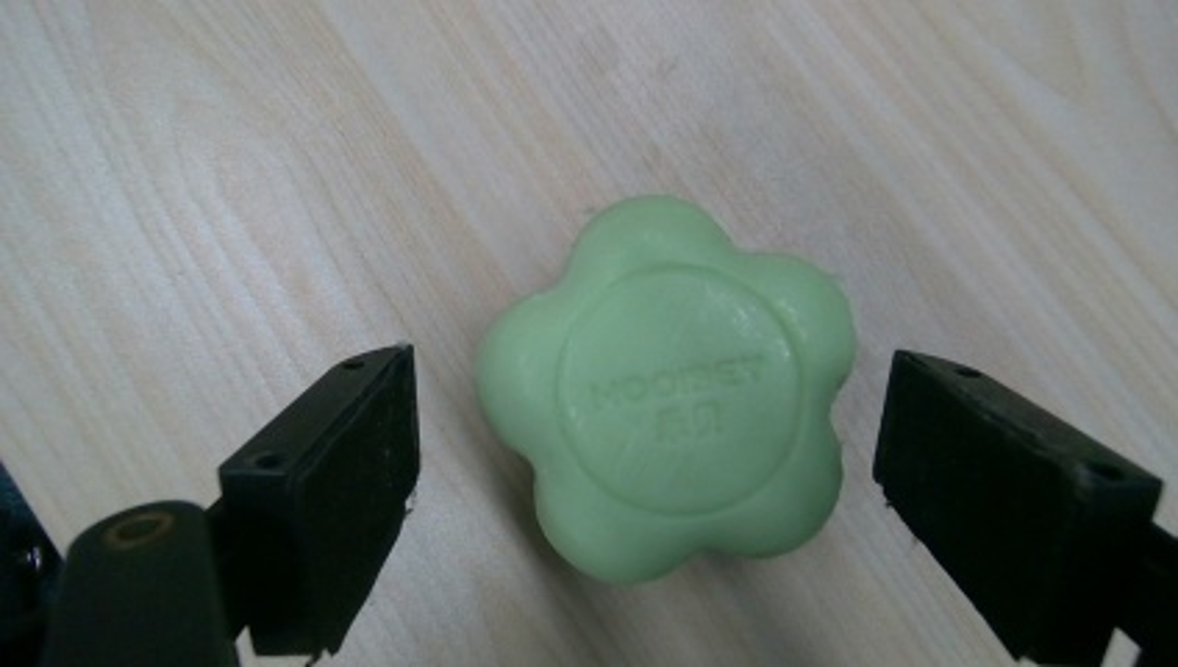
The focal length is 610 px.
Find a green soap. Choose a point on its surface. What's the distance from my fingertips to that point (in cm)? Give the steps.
Where the fingertips would meet: pixel (635, 368), depth ≈ 11.2 cm
Green soap: pixel (665, 368), depth ≈ 9.5 cm
Forward = object depth − fingertip depth = 9.5 − 11.2 = -1.7 cm
Right of the fingertips ≈ 0.3 cm
Down from the fingertips ≈ -0.1 cm
Total distance = √(forward² + right² + down²) = √((-1.7)² + 0.3² + (-0.1)²) = 1.7 cm
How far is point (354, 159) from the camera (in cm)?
13.1
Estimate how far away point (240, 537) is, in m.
0.063
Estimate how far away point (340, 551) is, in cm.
7.0
